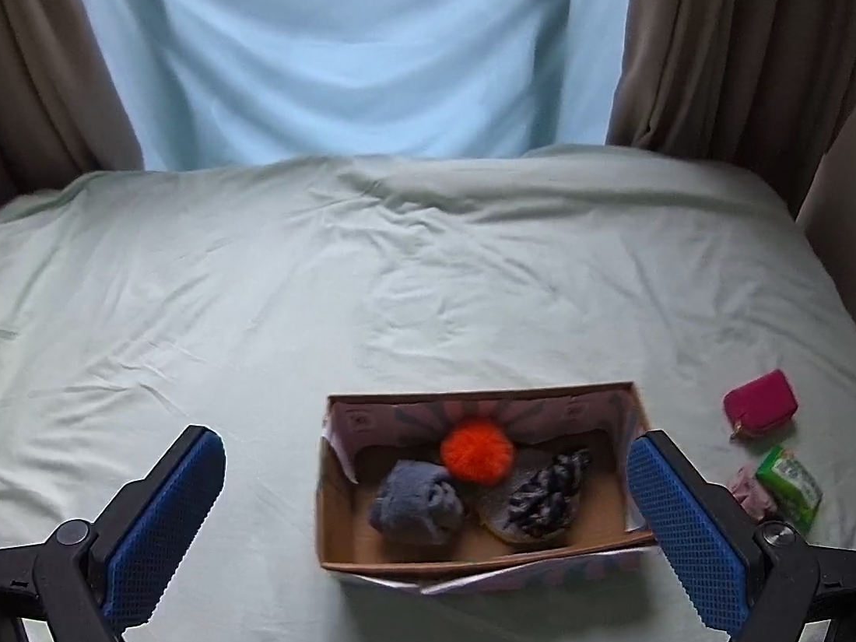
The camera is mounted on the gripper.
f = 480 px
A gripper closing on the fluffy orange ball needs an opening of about 69 millimetres.
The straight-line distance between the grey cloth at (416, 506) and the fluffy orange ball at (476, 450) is 82 millimetres.
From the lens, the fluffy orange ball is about 444 millimetres away.
